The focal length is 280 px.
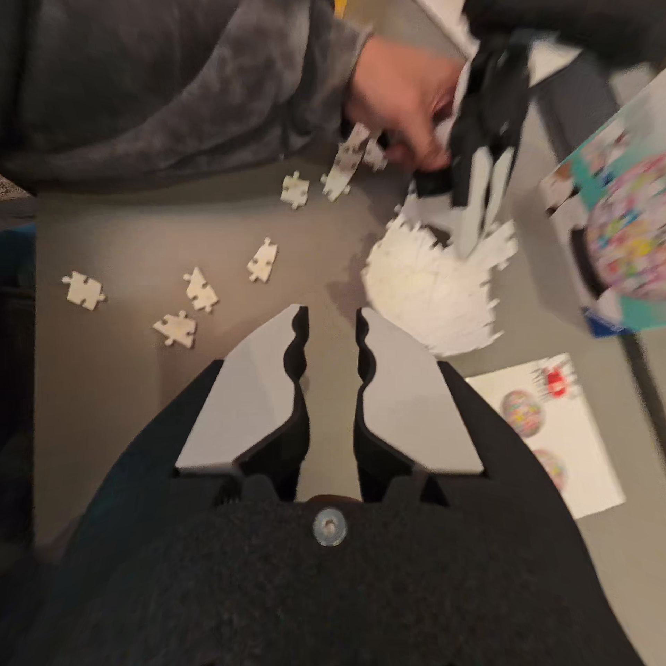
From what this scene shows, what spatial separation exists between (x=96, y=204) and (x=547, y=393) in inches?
19.66

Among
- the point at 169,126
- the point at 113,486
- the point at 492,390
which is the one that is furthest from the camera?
the point at 492,390

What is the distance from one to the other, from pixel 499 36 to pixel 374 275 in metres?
0.17

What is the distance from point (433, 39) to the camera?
1.189ft

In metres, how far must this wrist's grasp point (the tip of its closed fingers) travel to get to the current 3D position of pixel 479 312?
0.17

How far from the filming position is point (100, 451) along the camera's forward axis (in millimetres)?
244

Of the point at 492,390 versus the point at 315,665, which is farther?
the point at 492,390

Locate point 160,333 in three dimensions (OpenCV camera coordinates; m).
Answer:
(-0.165, 0.000, 0.267)

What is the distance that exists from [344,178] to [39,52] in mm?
263

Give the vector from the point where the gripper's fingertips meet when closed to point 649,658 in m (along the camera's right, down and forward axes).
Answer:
(0.279, 0.297, 0.103)

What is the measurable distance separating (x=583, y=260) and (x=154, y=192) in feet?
1.50

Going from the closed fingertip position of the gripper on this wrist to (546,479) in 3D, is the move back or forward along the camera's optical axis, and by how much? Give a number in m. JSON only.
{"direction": "back", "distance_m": 0.082}

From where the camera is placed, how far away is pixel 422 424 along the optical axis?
0.07 m

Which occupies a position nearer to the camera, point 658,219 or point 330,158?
point 658,219

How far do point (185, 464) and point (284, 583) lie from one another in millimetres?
33

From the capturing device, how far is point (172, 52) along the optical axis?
0.23 metres

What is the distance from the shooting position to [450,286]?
279mm

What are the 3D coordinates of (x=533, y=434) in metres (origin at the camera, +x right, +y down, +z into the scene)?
(0.197, 0.100, 0.275)

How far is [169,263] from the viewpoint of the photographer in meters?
0.28

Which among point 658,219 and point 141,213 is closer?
point 658,219

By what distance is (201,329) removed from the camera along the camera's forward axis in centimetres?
27.1

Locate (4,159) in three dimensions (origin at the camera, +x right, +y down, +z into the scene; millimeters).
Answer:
(-311, -164, 265)

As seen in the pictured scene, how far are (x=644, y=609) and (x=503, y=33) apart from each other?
48.3cm

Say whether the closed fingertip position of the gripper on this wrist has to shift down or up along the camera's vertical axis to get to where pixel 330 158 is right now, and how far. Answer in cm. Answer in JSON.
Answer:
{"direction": "up", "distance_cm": 18.8}

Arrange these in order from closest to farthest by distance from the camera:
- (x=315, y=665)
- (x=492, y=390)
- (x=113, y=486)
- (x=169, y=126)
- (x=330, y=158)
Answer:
(x=315, y=665)
(x=113, y=486)
(x=169, y=126)
(x=492, y=390)
(x=330, y=158)

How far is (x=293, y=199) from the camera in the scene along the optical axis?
0.991 ft

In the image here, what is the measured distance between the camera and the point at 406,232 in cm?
26.8
